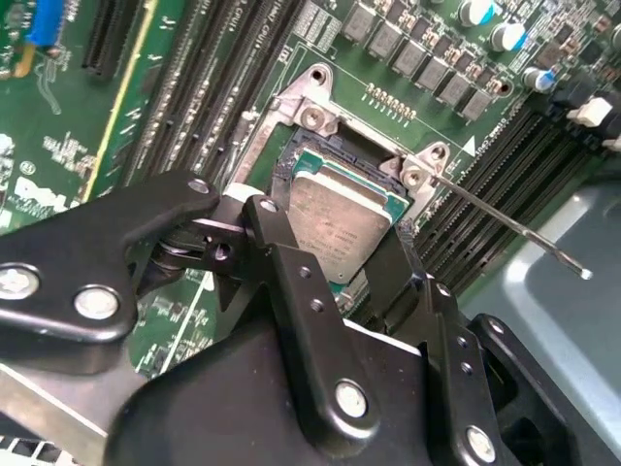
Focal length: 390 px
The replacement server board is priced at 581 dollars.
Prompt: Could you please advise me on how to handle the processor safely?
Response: Hold it gently by its edges and avoid touching the contacts on its underside.

Prompt: what is distance of the surface at x=459, y=59 to the camera
Response: 5.3 inches.

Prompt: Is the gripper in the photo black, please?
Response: Yes, it is black.

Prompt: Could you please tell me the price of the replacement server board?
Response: The replacement server board is priced at 581 dollars.

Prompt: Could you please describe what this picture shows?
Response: A black robotic gripper is positioned over a square metal-topped processor at a socket on a green circuit board.

Prompt: From where this photo was taken, how far away is the cpu at x=335, y=226?
Response: 6.0 inches.

